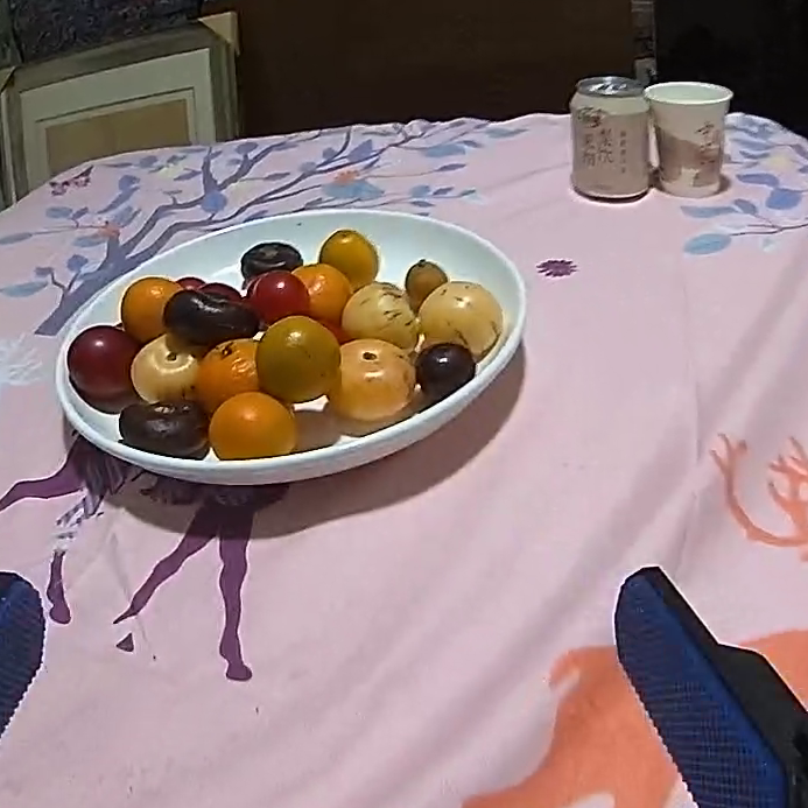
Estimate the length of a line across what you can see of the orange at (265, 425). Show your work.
Physical span ≈ 3.7 cm
Edges: (209, 425), (296, 425)
Span in the image = 296 - 209 = 87 px
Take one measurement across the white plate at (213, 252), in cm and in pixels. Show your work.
Physical span ≈ 24.7 cm
Edges: (57, 389), (525, 306)
Span in the image = sqrt((525 - 57)^2 + (389 - 306)^2) = 475 px
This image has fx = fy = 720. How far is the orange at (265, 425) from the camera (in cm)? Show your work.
Distance = focal length * physical span / span in the image = 720 * 3.7 / 87 = 30.6 cm
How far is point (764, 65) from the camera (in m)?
1.077
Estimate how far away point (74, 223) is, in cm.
67.0
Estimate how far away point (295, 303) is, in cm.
35.9
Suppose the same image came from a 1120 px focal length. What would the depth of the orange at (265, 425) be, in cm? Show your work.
Distance = focal length * physical span / span in the image = 1120 * 3.7 / 87 = 47.6 cm
